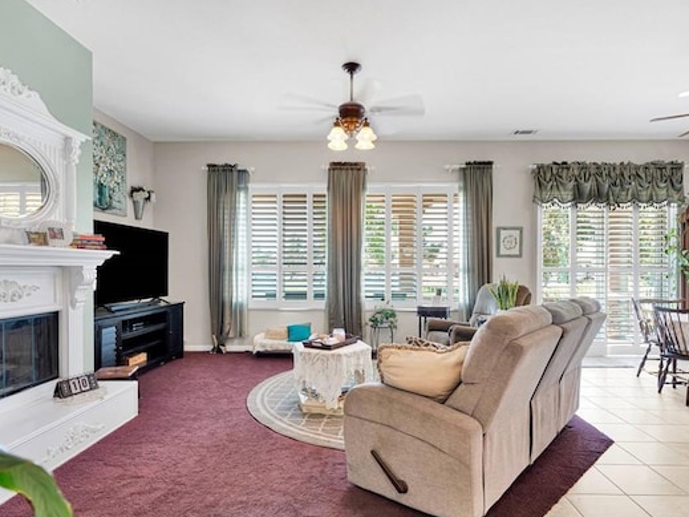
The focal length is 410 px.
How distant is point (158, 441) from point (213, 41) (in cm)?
294

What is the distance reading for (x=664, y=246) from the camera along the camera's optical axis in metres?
5.39

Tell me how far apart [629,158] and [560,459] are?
4.56 metres

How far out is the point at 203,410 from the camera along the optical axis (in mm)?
3401

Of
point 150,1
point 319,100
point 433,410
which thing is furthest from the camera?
point 319,100

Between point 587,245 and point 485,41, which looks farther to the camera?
point 587,245

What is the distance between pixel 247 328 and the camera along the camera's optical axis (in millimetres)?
5608

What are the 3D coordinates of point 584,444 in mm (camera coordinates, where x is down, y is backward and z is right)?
(1298, -2777, 1675)

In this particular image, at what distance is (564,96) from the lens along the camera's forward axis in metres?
4.06

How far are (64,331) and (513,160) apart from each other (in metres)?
5.37

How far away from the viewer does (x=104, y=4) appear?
274cm

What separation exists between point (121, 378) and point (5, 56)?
2.35m

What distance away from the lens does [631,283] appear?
5432 millimetres

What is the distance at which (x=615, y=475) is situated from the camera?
2381mm

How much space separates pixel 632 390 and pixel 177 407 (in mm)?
4318

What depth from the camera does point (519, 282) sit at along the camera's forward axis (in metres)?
5.47

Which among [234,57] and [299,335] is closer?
[234,57]

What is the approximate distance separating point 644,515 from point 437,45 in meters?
3.25

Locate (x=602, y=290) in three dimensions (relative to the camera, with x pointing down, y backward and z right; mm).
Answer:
(438, -5463, 3503)

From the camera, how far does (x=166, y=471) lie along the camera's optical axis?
2.42 meters

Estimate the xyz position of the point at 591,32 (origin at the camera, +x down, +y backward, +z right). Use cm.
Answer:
(-162, -294, 178)

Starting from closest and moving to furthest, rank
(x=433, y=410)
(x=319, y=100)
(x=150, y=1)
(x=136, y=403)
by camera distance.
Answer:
1. (x=433, y=410)
2. (x=150, y=1)
3. (x=136, y=403)
4. (x=319, y=100)

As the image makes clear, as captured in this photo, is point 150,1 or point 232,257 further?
point 232,257
